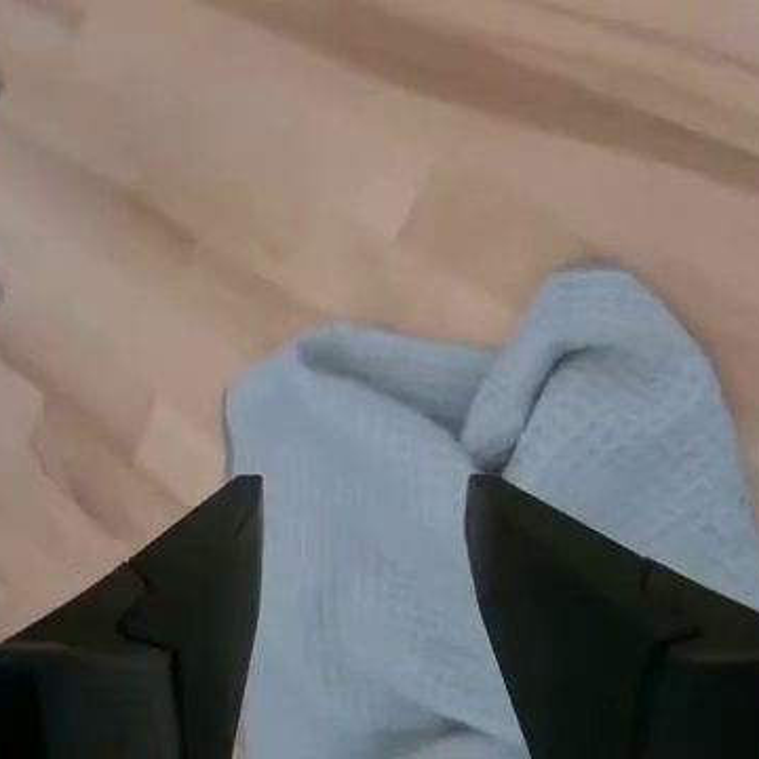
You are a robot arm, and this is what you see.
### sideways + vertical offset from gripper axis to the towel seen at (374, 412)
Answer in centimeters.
Go 1.6cm right and 5.9cm down.

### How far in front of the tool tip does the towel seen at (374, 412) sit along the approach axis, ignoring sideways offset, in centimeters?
Around 17.4cm forward.

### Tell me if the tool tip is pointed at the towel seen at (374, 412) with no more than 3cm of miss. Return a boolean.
False

